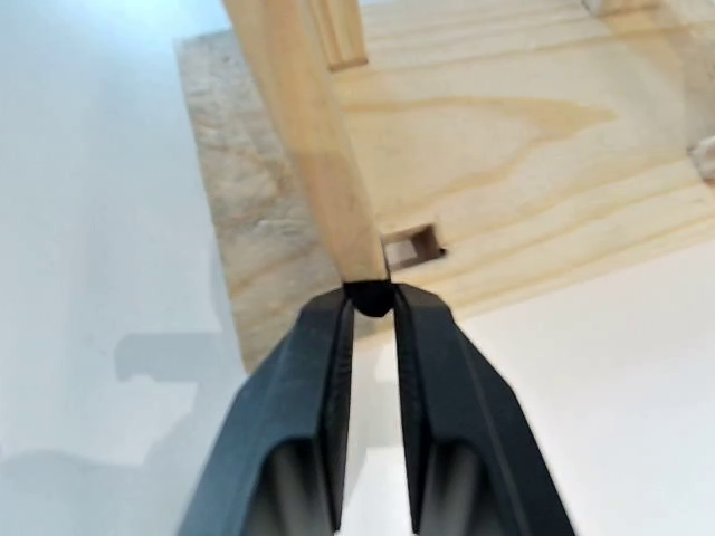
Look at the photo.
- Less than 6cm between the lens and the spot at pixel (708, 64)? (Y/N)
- N.
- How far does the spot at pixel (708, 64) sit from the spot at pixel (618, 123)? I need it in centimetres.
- Just about 6cm.
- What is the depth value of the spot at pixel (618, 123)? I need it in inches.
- About 5in from the camera.
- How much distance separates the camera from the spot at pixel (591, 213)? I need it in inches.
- It's about 5in away.
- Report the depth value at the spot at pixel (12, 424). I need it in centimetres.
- Maybe 11cm.
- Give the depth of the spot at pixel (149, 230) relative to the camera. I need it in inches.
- The camera is 5in from the spot at pixel (149, 230).
